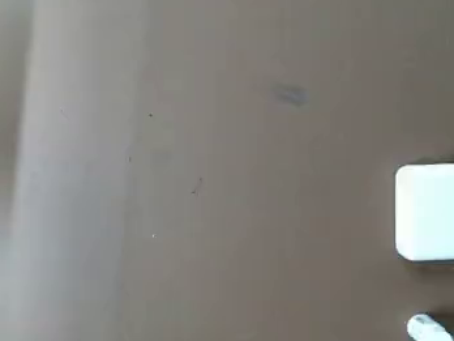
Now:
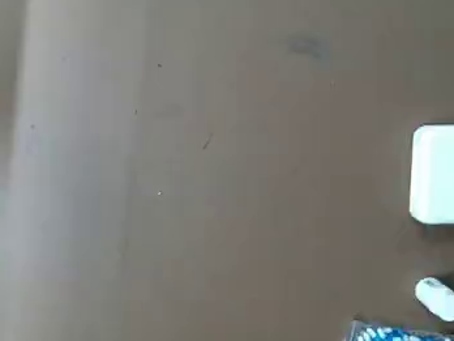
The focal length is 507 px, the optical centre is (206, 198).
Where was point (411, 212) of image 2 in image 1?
[398, 249]
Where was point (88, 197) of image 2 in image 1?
[85, 241]
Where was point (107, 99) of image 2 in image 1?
[103, 148]
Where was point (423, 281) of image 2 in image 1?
[414, 318]
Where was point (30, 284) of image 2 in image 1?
[30, 325]
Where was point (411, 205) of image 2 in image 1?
[397, 243]
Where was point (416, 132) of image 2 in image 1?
[398, 172]
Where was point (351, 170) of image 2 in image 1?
[337, 210]
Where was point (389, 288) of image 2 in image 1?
[381, 325]
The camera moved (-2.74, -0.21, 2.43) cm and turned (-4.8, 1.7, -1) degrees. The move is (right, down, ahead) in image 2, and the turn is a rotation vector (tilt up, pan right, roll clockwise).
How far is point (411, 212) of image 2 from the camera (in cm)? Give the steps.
In image 1: (398, 249)
Lens distortion: small
Without the rotation = (398, 249) rotated by (4.8, -1.7, 1) degrees = (380, 209)
Parallax in x = 380 - 411 = -31 px
Pixels from centre = 380 - 206 = 174 px
Depth = (focal length * move right - pixels from centre * move ahead) / parallax = (507 * (-2.74) - 174 * 2.43) / (-31) = (-1389.18 - 422.82) / (-31) = -1812 / (-31) = 58.5 cm
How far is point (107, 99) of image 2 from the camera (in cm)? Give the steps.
In image 1: (103, 148)
Lens distortion: small
Without the rotation = (103, 148) rotated by (4.8, -1.7, 1) degrees = (87, 102)
Parallax in x = 87 - 107 = -20 px
Pixels from centre = 87 - 206 = -119 px
Depth = (focal length * move right - pixels from centre * move ahead) / parallax = (507 * (-2.74) - (-119) * 2.43) / (-20) = (-1389.18 - (-289.17)) / (-20) = -1100.01 / (-20) = 55.0 cm
